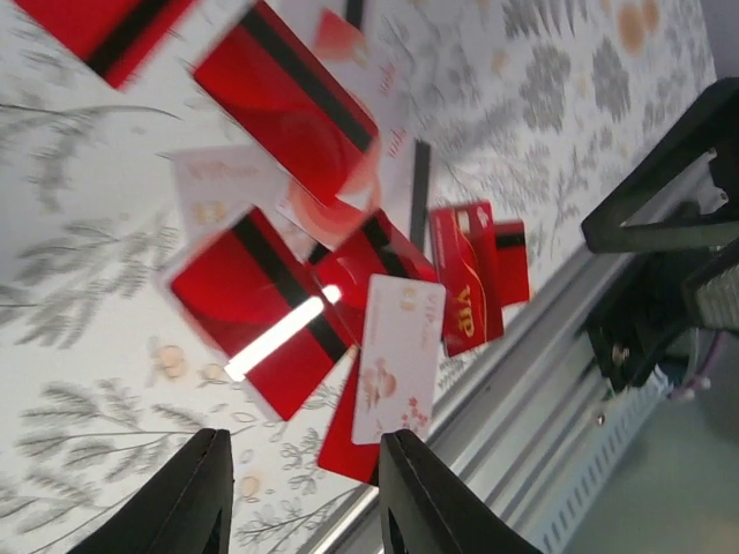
The side offset from the fingertips to the pale VIP card near column 403, row 312 works out to 5.1 cm right.
The along-axis distance from the fingertips to the pale VIP card near column 403, row 312 works out to 16.1 cm.
